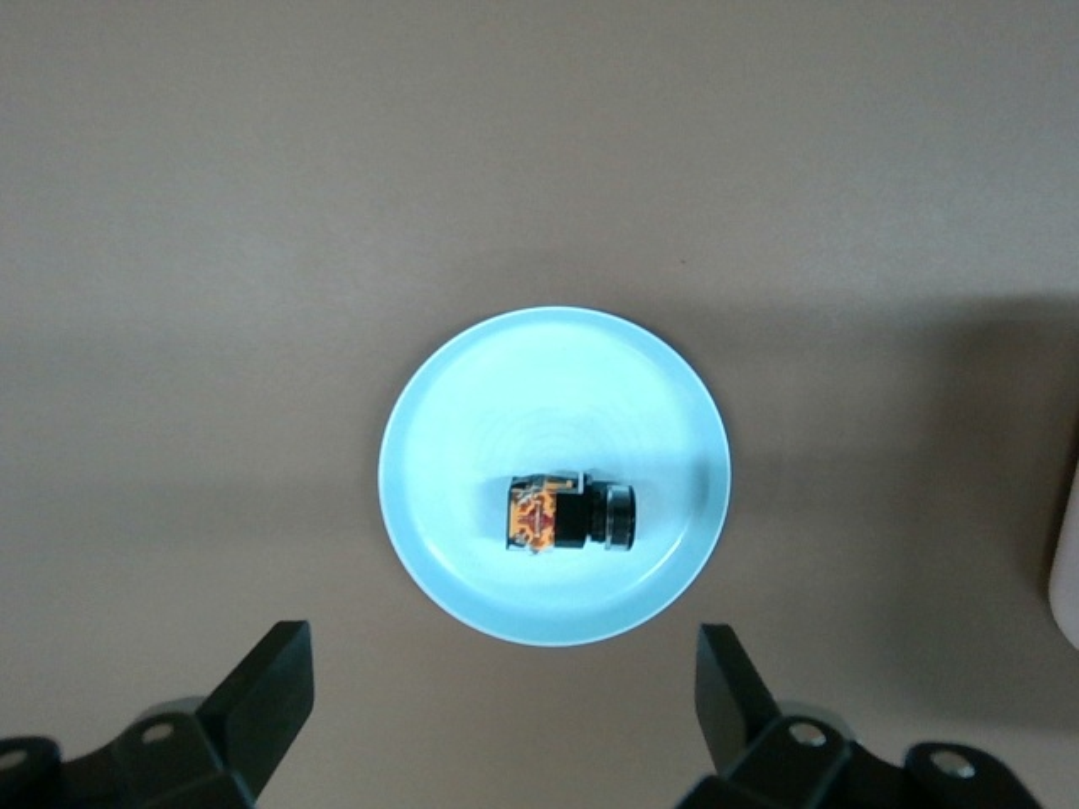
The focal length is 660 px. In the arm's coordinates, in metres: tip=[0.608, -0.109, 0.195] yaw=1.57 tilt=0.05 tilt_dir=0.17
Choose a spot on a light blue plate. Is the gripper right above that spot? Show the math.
Light blue plate: pixel (557, 388)
Spot straight below the gripper: (522, 484)
Error right in the picture: about 0.019 m
Error up in the picture: about 0.047 m
Picture right, in the arm's axes = (cos(yaw), sin(yaw)) = (cos(1.57), sin(1.57)) = (0.001, 1.000)
Picture up, in the arm's axes = (-sin(yaw), cos(yaw)) = (-1.000, 0.001)
Move = error right * picture right + error up * picture up = 0.019 * (0.001, 1.000) + 0.047 * (-1.000, 0.001) = (-0.047, 0.019) m
Goal = tip + move = (0.608, -0.109) + (-0.047, 0.019) = (0.561, -0.090) m
Distance to move = sqrt((-0.047)^2 + 0.019^2) = 0.051 m
Lined up (within 0.02 m)? 0.051 >= 0.02, so no
